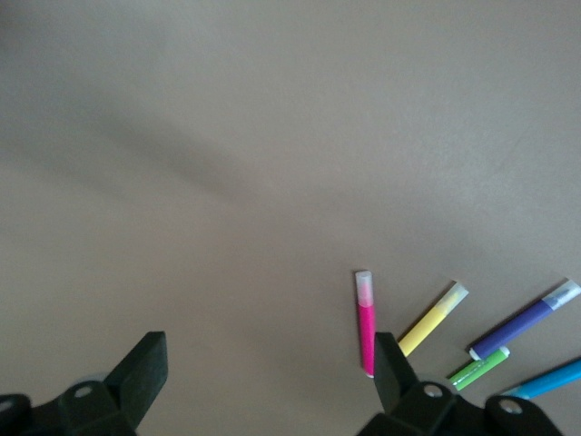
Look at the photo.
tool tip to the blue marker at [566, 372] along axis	22.1 cm
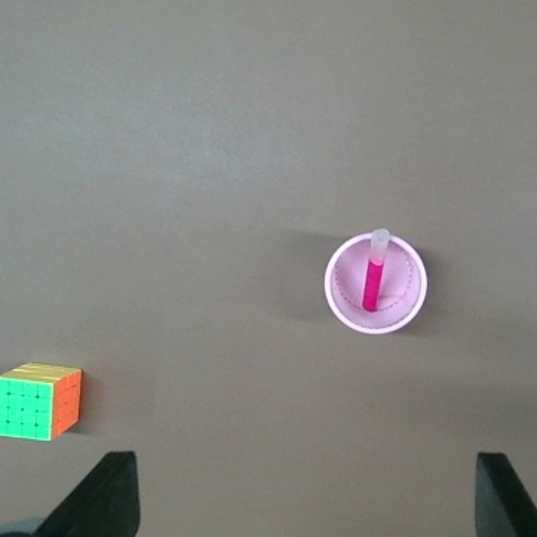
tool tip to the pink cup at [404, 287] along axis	43.6 cm
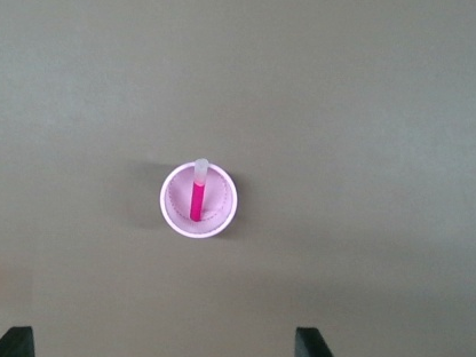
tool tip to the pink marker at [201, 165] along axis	35.4 cm
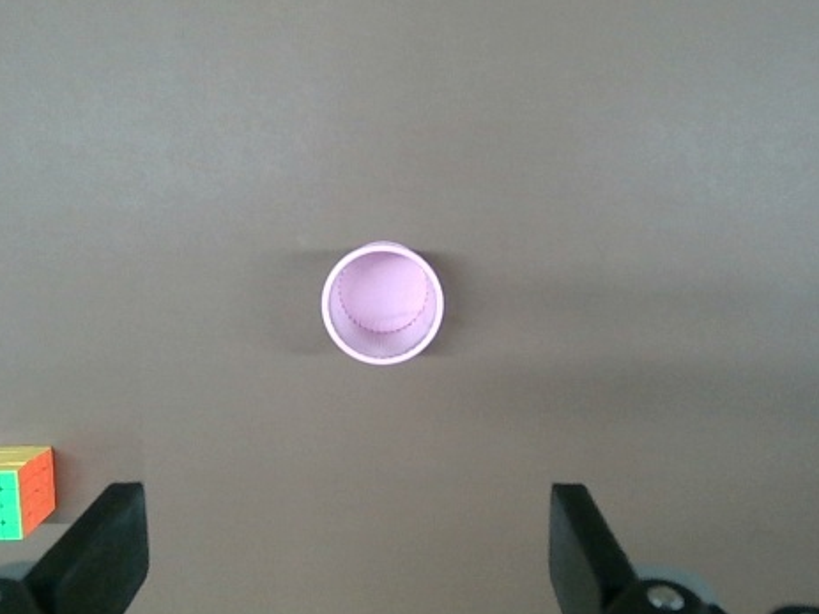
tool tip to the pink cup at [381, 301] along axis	43.7 cm
